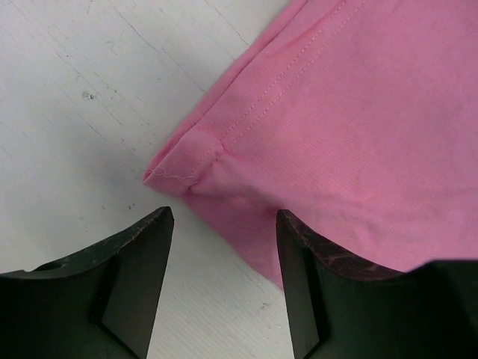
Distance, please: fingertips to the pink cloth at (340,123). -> 3.0 in.
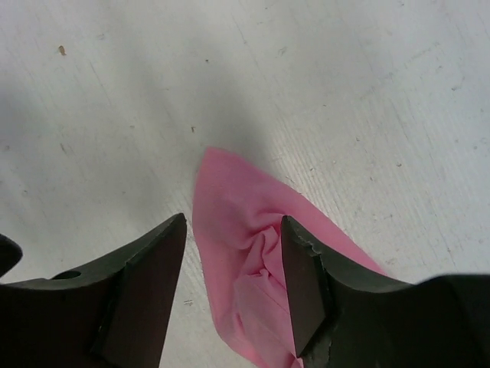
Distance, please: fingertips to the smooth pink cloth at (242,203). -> 2.3 in.
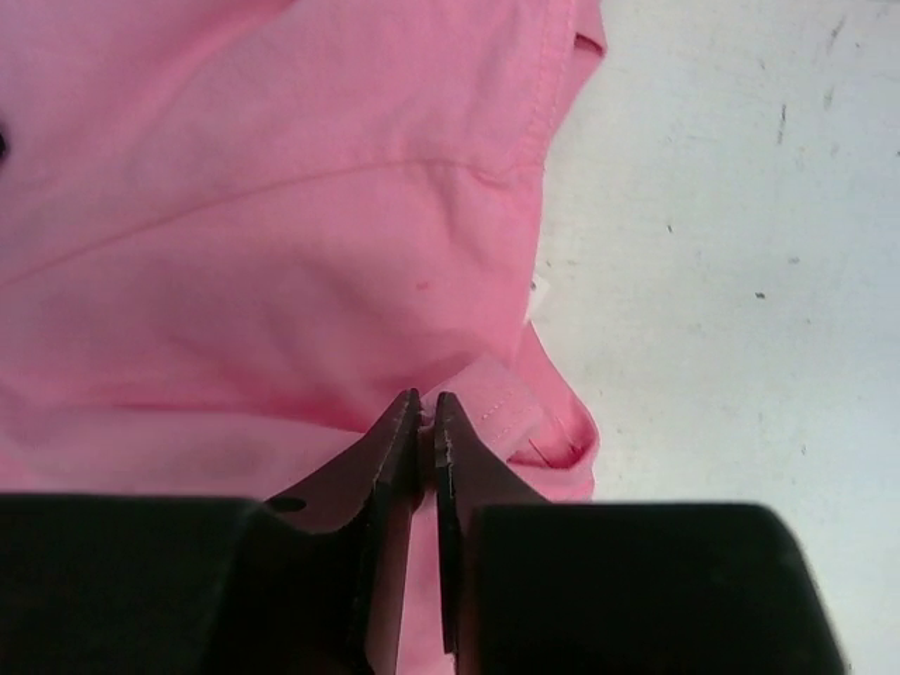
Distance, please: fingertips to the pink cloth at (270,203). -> 3.1 in.
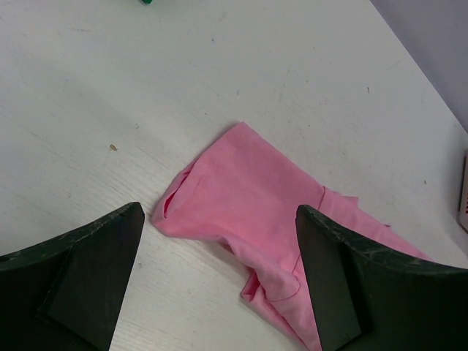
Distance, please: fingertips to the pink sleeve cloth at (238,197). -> 6.3 in.
